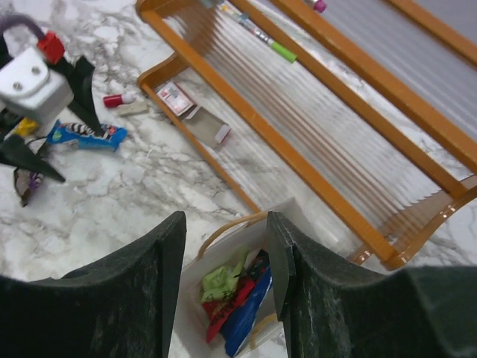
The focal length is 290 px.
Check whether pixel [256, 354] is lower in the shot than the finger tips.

yes

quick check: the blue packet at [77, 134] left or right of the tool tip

left

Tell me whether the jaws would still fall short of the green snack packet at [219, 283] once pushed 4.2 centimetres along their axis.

yes

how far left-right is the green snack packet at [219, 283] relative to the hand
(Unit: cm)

1.9 centimetres left

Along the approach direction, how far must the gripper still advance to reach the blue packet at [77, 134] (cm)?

approximately 29.5 centimetres

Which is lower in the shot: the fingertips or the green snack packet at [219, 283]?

the green snack packet at [219, 283]

